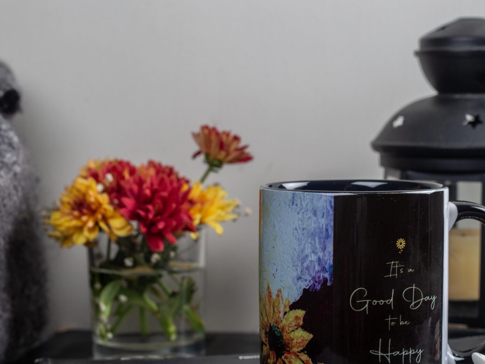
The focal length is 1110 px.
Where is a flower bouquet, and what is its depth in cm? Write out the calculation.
Pixel: (147, 247)
Endpoints: (127, 355), (204, 125)
Apparent span = sqrt((204 - 127)**2 + (355 - 125)**2) = 243 px
Actual span ~ 15.1 cm
Distance from the camera = focal length * actual span / apparent span = 1110 * 15.1 / 243 = 69.0 cm
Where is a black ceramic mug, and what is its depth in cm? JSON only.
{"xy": [365, 297], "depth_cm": 48.2}
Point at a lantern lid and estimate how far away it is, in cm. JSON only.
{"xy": [469, 134], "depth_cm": 65.3}
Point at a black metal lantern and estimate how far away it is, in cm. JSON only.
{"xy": [484, 167], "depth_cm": 65.8}
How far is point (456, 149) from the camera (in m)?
0.651
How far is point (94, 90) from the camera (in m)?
0.772
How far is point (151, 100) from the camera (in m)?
0.772
